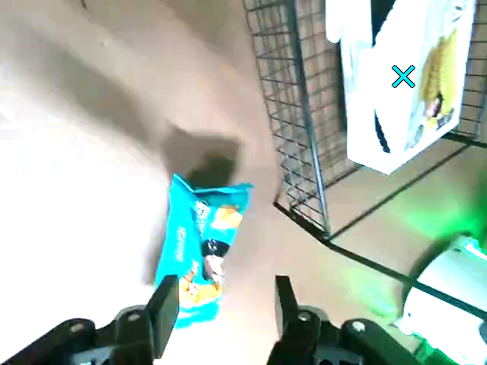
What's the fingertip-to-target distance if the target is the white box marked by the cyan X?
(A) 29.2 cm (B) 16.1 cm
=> B
